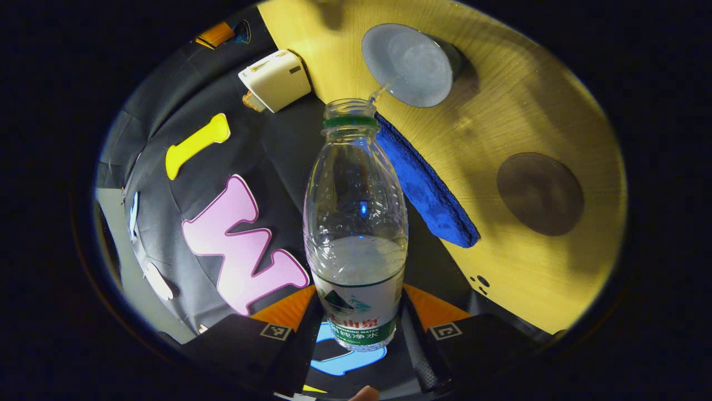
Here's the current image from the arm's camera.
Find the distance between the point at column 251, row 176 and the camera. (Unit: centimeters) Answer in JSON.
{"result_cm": 42.2}
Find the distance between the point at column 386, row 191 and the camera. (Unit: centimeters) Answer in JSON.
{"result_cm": 9.0}
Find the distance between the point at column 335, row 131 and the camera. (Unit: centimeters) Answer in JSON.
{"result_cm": 8.8}
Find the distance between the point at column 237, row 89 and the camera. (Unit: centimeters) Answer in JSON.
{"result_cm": 44.5}
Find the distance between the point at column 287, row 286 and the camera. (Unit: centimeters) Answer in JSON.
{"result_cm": 38.5}
